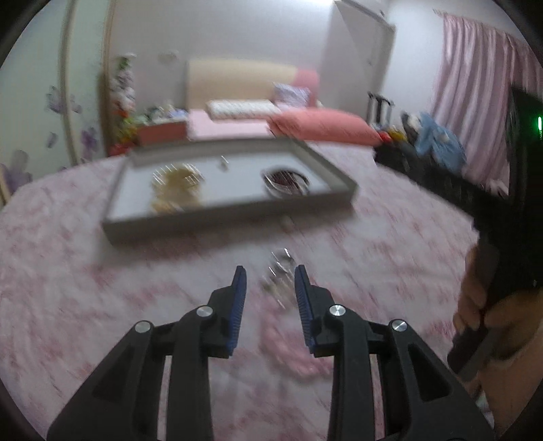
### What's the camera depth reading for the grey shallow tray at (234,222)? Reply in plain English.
The grey shallow tray at (234,222) appears at a camera distance of 22.6 centimeters.

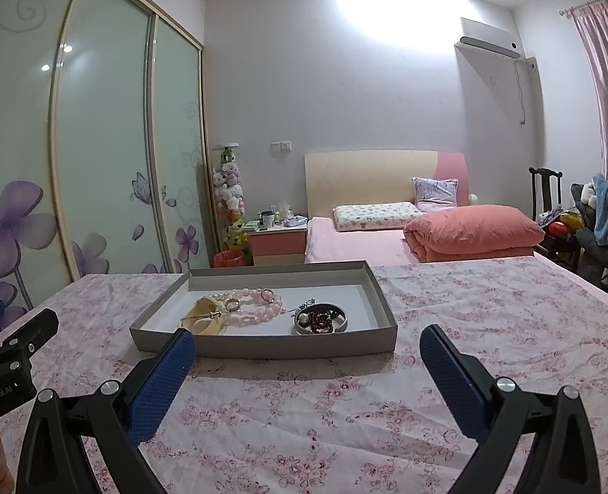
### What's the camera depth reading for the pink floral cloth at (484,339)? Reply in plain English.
The pink floral cloth at (484,339) appears at a camera distance of 25.8 centimeters.

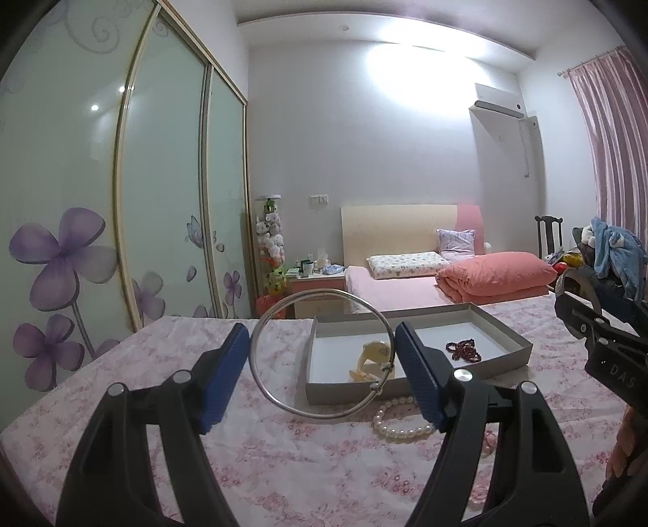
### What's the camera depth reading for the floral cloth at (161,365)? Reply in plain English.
The floral cloth at (161,365) appears at a camera distance of 33.2 centimeters.

